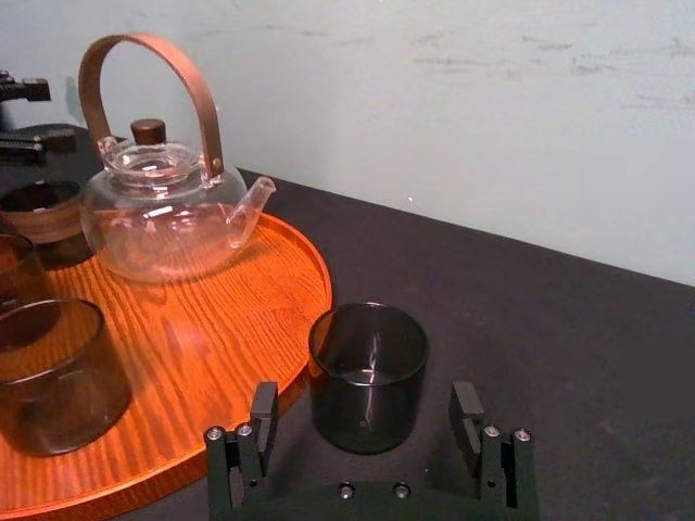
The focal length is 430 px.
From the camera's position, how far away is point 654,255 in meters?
0.400

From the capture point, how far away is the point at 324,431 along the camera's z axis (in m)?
0.247

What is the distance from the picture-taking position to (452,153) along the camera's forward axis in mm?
451

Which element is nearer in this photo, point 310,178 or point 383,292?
point 383,292

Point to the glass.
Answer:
(367,375)

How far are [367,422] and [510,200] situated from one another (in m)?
0.306

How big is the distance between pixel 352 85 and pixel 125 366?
35.9cm

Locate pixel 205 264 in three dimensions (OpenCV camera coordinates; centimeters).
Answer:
(-12.1, -0.2, 36.0)

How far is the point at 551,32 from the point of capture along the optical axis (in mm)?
360

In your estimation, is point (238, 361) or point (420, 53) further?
point (420, 53)

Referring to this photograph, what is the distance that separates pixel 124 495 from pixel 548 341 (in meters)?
0.289

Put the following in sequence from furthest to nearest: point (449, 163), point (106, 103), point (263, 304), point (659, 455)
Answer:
point (106, 103) > point (449, 163) > point (263, 304) > point (659, 455)

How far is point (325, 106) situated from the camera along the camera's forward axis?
0.499 meters

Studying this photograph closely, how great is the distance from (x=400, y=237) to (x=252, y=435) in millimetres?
325

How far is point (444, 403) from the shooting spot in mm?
273

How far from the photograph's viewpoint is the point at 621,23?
1.099ft

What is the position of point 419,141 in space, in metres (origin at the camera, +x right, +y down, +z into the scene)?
(0.075, -0.136, 0.462)

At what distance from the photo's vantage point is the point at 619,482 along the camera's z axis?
229 millimetres
